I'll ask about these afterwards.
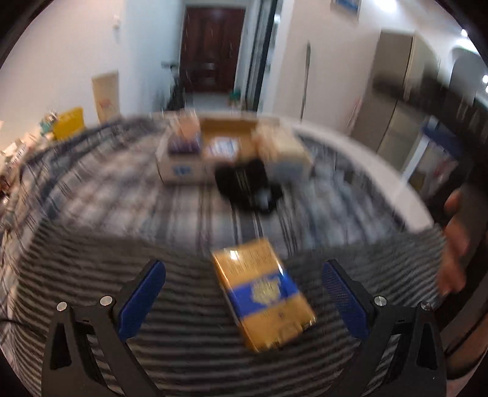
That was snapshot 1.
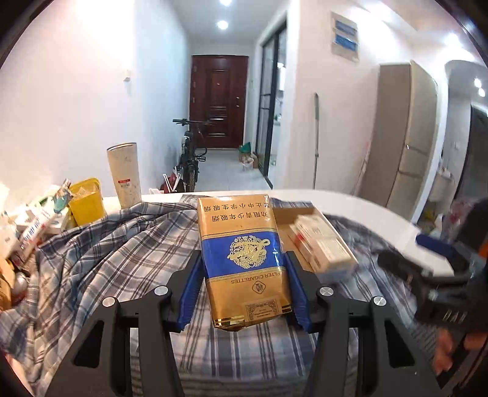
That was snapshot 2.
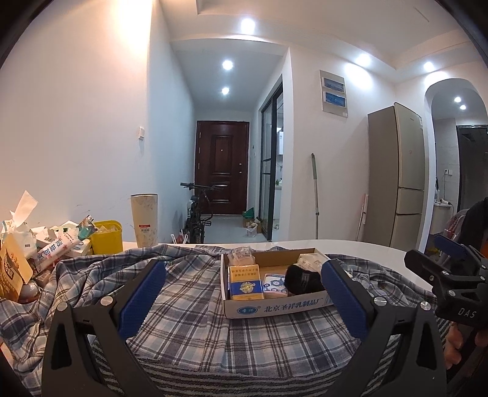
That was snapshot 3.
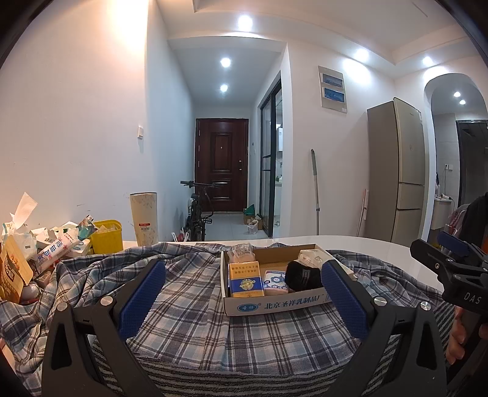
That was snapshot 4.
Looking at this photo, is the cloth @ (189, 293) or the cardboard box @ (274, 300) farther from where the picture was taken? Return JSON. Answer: {"value": "cloth"}
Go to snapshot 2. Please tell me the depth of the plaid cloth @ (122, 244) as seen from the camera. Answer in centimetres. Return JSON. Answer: {"value_cm": 29.5}
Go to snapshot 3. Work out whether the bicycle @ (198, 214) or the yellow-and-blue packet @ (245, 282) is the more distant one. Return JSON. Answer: {"value": "bicycle"}
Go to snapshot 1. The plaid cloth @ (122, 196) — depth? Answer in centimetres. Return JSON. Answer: {"value_cm": 23.6}
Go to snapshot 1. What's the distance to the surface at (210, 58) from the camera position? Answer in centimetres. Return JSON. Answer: {"value_cm": 296.5}
